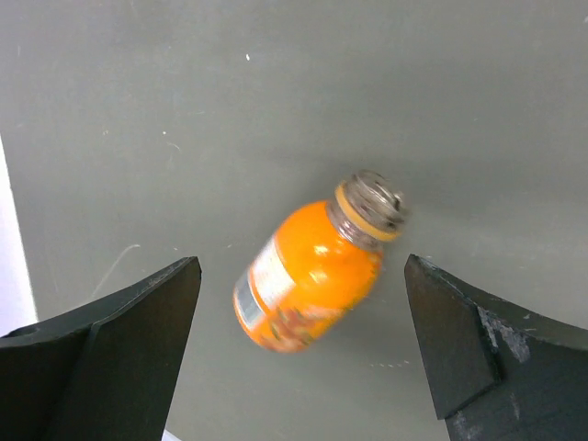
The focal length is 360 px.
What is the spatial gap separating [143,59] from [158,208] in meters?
0.13

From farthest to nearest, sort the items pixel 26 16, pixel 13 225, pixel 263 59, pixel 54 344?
pixel 13 225 > pixel 26 16 > pixel 263 59 > pixel 54 344

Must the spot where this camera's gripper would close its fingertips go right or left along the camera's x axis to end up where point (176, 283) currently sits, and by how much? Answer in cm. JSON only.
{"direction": "left", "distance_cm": 4.3}

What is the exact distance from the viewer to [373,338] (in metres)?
0.25

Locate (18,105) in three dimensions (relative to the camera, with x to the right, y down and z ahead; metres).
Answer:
(-0.343, -0.142, 0.435)

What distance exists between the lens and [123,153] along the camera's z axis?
1.129 feet

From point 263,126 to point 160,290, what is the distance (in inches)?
6.58

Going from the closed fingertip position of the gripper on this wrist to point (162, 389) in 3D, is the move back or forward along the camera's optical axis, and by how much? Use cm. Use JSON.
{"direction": "back", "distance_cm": 3.7}

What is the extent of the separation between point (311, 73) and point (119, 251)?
0.945ft

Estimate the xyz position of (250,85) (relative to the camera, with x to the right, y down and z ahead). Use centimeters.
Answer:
(-3.4, -9.4, 25.0)

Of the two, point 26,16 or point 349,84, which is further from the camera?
point 26,16

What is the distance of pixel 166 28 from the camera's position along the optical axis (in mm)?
279

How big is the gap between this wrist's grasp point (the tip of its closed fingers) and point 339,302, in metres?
0.04

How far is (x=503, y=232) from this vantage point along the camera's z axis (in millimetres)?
189

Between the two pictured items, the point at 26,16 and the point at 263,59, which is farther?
the point at 26,16

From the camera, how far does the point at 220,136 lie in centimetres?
27.5

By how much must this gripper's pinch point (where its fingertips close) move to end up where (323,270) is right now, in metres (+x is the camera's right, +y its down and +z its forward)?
(0.011, 0.004, 0.021)

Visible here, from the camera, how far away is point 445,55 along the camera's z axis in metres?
0.18

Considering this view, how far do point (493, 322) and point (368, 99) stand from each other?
0.519 ft

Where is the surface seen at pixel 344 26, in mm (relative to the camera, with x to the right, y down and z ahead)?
(27, -113, 206)

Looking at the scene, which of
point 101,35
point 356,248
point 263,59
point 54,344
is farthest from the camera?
point 101,35

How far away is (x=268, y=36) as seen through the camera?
23.3cm

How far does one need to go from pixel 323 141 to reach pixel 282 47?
0.219 feet

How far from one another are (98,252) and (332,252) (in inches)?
13.62

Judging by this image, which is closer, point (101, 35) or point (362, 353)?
point (362, 353)

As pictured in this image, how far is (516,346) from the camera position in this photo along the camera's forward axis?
0.237ft

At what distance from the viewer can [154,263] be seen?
358mm
